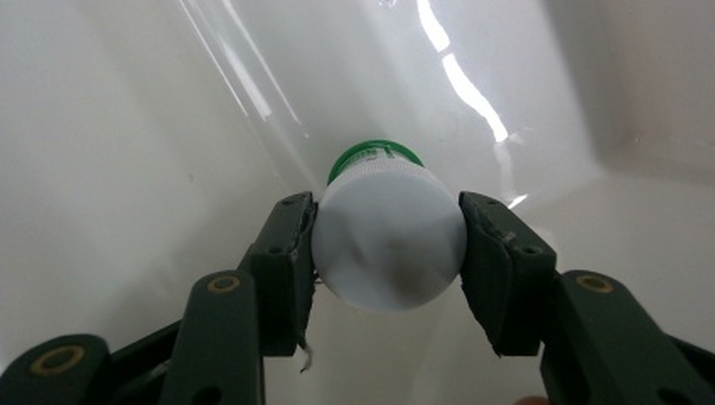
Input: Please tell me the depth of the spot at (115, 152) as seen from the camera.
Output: Maybe 169 millimeters.
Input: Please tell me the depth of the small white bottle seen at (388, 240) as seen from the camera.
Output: Maybe 90 millimeters.
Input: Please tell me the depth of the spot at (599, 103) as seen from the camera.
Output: Maybe 156 millimeters.
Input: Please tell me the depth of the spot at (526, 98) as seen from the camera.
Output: Maybe 156 millimeters.
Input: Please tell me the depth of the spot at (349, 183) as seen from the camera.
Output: Maybe 88 millimeters.
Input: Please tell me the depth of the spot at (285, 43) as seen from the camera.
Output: Maybe 152 millimeters.
